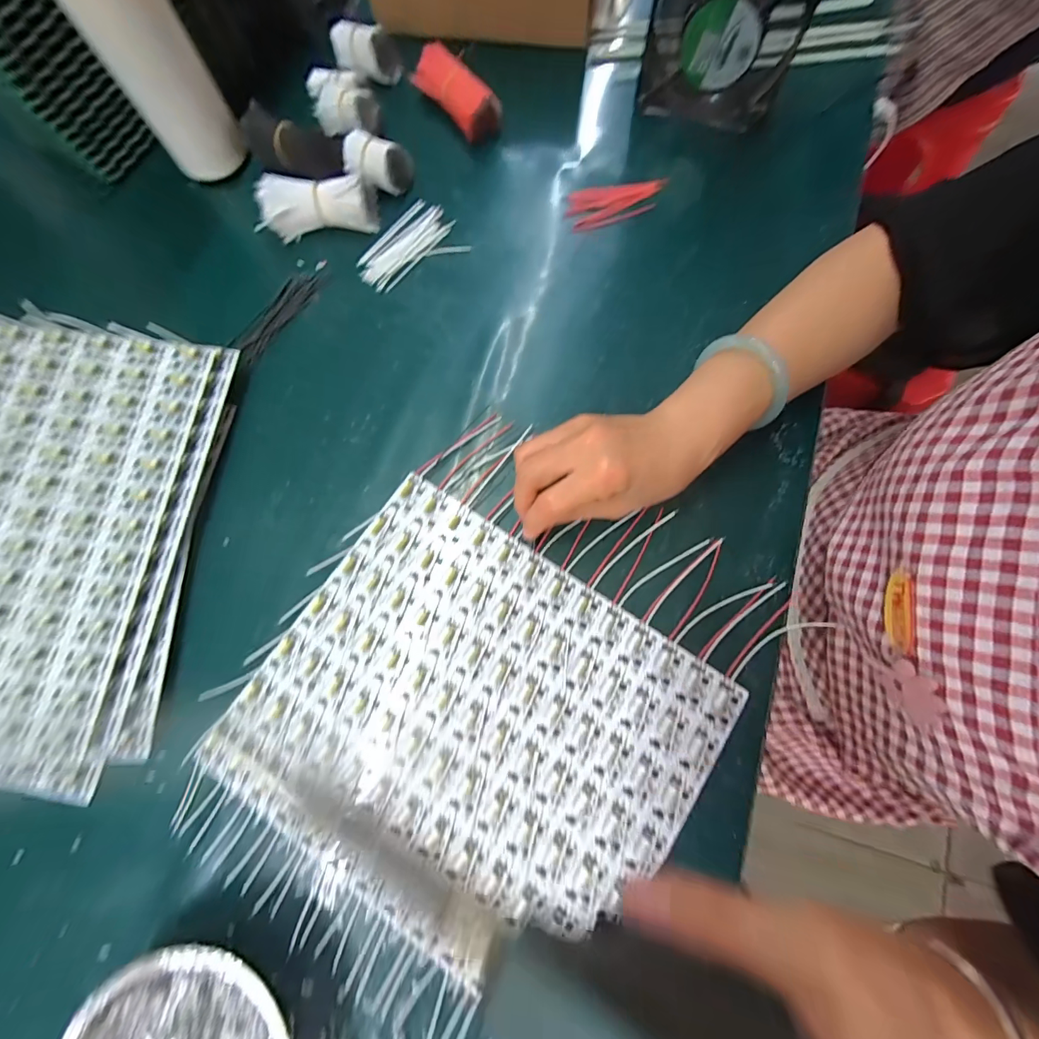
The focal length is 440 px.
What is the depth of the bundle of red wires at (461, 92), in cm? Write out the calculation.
Endpoints: (421, 52), (496, 132)
Physical size ≈ 10.0 cm
Size in the image = √((496 - 421)² + (132 - 52)²) = 110 px
Distance from the camera = focal length × physical size / size in the image = 440 × 10.0 / 110 = 40.0 cm
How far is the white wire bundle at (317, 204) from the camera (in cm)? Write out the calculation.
Endpoints: (259, 208), (378, 208)
Physical size ≈ 10.4 cm
Size in the image = 378 - 259 = 119 px
Distance from the camera = focal length × physical size / size in the image = 440 × 10.4 / 119 = 38.5 cm
